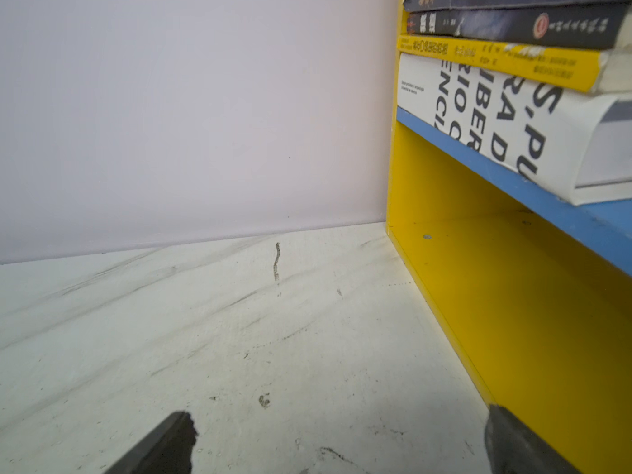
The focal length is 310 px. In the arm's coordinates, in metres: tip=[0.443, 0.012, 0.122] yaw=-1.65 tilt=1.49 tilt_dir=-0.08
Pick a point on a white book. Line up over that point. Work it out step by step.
White book: at (603, 148)
Spot straight below the gripper: below the image
Offset right in the image ≈ 0.107 m
Offset up in the image ≈ 0.063 m
Image right, in the arm's axes = (cos(yaw), sin(yaw)) = (cos(-1.65), sin(-1.65)) = (-0.079, -0.997)
Image up, in the arm's axes = (-sin(yaw), cos(yaw)) = (0.997, -0.079)
Move = offset right × image right + offset up × image up = 0.107 × (-0.079, -0.997) + 0.063 × (0.997, -0.079) = (0.054, -0.112) m
New position = tip + move = (0.443, 0.012) + (0.054, -0.112) = (0.497, -0.100) m
Length of the move = √(0.054² + (-0.112)²) = 0.124 m
Already lined up (within 0.02 m)? 0.124 ≥ 0.02, so no
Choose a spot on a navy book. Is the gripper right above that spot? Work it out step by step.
Navy book: at (579, 27)
Spot straight below the gripper: below the image
Offset right in the image ≈ 0.096 m
Offset up in the image ≈ 0.078 m
Image right, in the arm's axes = (cos(yaw), sin(yaw)) = (cos(-1.65), sin(-1.65)) = (-0.079, -0.997)
Image up, in the arm's axes = (-sin(yaw), cos(yaw)) = (0.997, -0.079)
Move = offset right × image right + offset up × image up = 0.096 × (-0.079, -0.997) + 0.078 × (0.997, -0.079) = (0.070, -0.102) m
New position = tip + move = (0.443, 0.012) + (0.070, -0.102) = (0.513, -0.090) m
Length of the move = √(0.070² + (-0.102)²) = 0.124 m
Lined up (within 0.02 m)? 0.124 ≥ 0.02, so no
